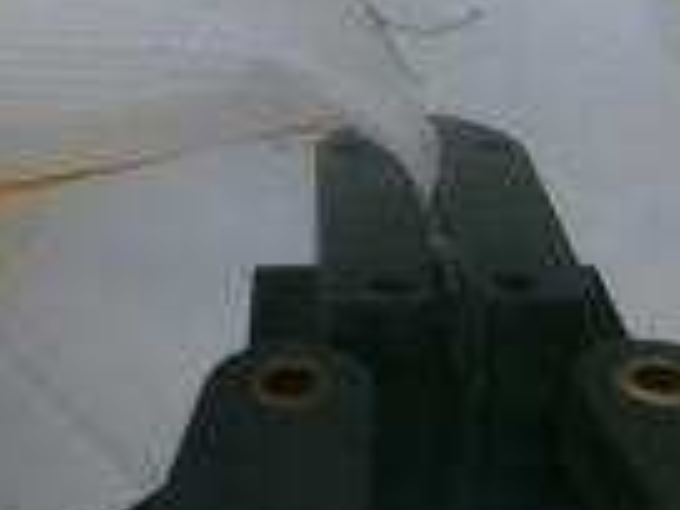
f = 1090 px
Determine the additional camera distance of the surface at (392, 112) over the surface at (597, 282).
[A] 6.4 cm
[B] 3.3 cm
B

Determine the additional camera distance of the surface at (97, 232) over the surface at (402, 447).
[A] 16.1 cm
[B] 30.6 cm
A

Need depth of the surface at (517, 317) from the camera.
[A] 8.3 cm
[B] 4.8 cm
A

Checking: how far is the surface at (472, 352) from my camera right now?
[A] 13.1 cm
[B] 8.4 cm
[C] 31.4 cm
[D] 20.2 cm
B

